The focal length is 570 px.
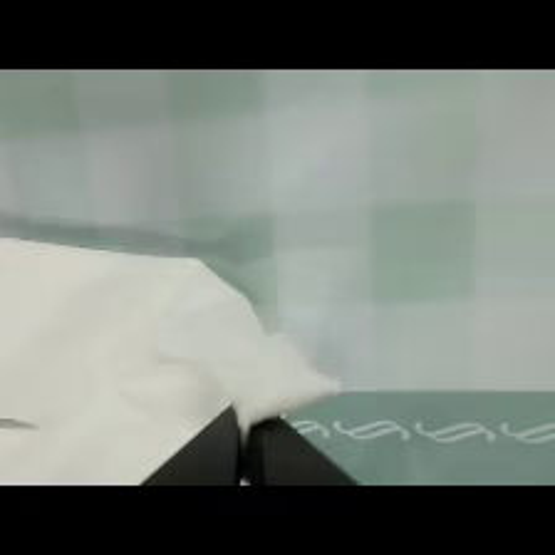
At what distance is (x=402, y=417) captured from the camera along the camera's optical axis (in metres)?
0.26

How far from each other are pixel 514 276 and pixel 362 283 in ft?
0.20

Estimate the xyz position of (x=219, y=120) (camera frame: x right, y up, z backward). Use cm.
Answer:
(-0.9, 7.9, -23.8)

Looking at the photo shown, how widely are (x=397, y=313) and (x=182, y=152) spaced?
0.12 meters

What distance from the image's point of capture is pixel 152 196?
253 mm

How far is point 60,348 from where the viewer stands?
262mm

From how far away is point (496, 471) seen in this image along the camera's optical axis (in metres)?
0.26

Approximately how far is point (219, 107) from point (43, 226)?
0.330 feet

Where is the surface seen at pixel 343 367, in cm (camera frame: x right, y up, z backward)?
(4.7, -2.7, -25.9)

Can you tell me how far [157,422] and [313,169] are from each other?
129mm

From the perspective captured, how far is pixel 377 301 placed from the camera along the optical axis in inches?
9.70

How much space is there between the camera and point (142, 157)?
24.9 centimetres

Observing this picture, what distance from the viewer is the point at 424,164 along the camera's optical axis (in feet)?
0.74

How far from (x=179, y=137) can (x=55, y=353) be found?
0.371ft

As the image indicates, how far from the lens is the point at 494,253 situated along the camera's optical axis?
0.23 metres

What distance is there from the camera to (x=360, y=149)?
23.0 centimetres

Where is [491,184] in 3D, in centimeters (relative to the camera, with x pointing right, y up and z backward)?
(9.9, 4.9, -22.4)

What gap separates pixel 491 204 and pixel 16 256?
0.21 metres
